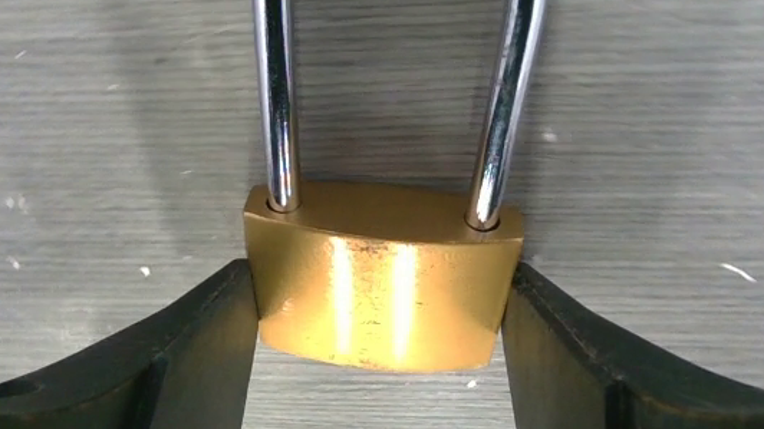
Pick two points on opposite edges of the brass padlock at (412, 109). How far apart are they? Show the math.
Real size: about 4.6 cm
Edges: (262, 105), (519, 112)
Apparent size = sqrt((519 - 262)^2 + (112 - 105)^2) = 257 px
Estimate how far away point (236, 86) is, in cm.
12.1
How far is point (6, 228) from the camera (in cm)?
15.1
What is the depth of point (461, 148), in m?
0.127
